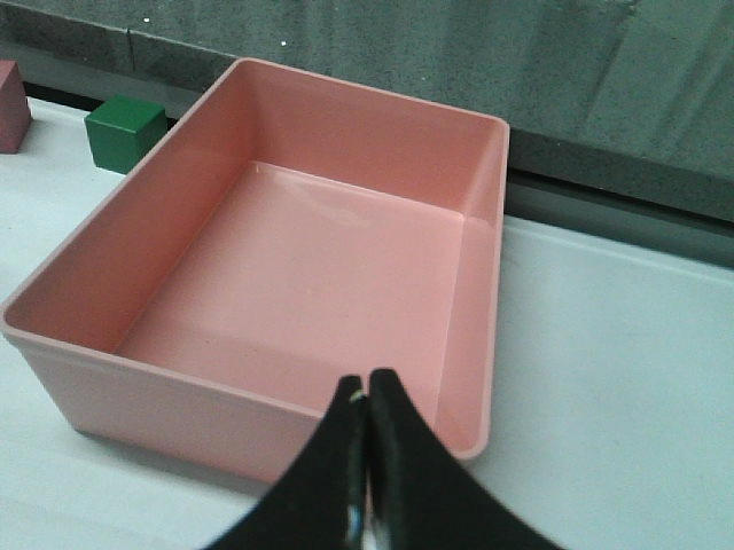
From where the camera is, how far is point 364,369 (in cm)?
39.6

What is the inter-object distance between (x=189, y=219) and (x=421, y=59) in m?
0.29

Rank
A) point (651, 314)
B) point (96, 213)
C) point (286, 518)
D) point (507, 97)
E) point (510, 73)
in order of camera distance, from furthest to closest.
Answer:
point (510, 73) > point (507, 97) > point (651, 314) > point (96, 213) > point (286, 518)

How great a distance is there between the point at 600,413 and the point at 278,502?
1.270 ft

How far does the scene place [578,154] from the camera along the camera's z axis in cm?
49.2

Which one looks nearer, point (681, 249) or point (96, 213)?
point (96, 213)

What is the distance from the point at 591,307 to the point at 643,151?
0.14 meters

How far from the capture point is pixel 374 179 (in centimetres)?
53.8

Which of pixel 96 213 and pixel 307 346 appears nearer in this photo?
pixel 96 213

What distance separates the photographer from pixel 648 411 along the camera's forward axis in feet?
1.35

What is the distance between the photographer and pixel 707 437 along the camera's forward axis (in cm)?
40.4

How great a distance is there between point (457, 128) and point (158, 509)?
0.36 meters

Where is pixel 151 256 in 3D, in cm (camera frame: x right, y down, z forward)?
(-14.9, -0.4, 40.0)

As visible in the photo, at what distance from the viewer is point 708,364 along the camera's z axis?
454 mm

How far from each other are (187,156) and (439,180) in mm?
227

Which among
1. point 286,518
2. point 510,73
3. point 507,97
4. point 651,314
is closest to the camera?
point 286,518

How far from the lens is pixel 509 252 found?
0.52m

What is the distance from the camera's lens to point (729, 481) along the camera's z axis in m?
0.38

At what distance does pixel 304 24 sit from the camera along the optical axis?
58.4 centimetres

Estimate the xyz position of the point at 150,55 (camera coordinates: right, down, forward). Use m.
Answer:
(-0.193, -0.188, 0.518)

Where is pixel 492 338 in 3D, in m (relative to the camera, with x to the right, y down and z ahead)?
(0.071, 0.042, 0.310)

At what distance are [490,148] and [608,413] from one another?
0.23 m

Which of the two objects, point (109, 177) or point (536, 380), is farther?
point (109, 177)
